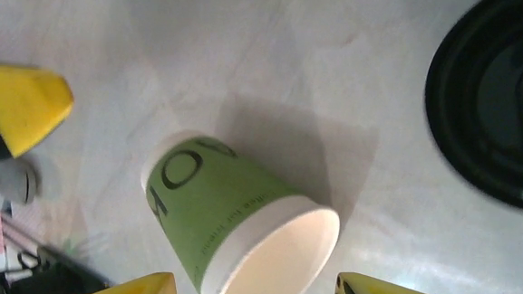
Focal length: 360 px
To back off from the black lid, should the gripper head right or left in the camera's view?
Left
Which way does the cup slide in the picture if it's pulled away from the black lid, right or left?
Left
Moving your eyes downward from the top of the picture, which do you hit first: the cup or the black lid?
The black lid
